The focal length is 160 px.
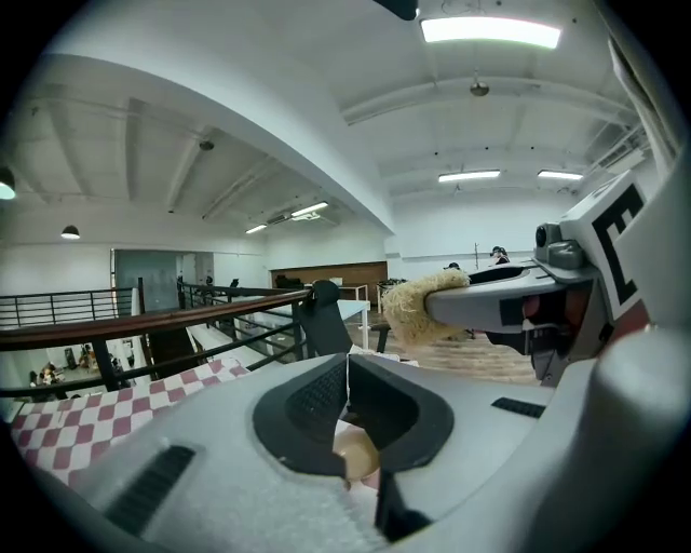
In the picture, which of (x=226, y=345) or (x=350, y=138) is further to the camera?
(x=350, y=138)

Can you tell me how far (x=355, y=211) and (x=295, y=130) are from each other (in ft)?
5.22

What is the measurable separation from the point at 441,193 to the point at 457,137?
5.919 feet

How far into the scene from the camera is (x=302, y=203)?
4543 millimetres

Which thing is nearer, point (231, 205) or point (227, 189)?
point (227, 189)

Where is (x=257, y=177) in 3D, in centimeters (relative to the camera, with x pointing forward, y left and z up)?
(299.6, 192.1, 209.6)

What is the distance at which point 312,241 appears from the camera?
18.505 ft

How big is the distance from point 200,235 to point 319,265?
432.1 centimetres

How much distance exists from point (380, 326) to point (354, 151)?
2.45 m

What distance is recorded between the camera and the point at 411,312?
137 mm

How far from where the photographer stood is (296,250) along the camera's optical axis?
5.95 metres

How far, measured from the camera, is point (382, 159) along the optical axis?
2955mm

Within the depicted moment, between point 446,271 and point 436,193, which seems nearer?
point 446,271

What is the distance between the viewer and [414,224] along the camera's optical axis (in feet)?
13.67

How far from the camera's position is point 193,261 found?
4.80m

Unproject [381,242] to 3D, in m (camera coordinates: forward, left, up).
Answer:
(4.692, -1.046, 0.930)

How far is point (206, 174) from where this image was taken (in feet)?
8.71
